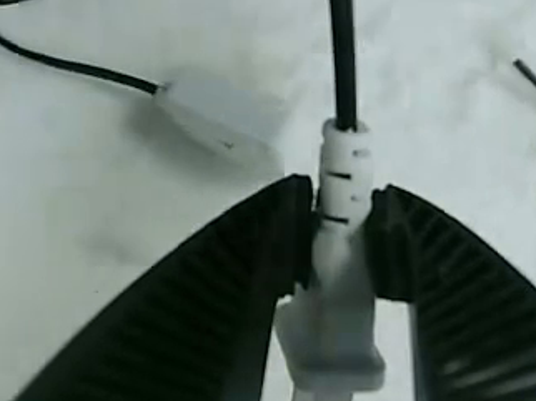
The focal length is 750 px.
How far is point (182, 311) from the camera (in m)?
0.099
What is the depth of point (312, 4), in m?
0.304
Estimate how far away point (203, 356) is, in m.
0.090
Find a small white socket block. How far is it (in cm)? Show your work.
Location: (237, 122)
Endpoints: (159, 92), (278, 139)
Apparent span = sqrt((278 - 159)**2 + (139 - 92)**2) = 128 px
True span ~ 4.4 cm
Distance from the camera = focal length * true span / apparent span = 750 * 4.4 / 128 = 25.8 cm
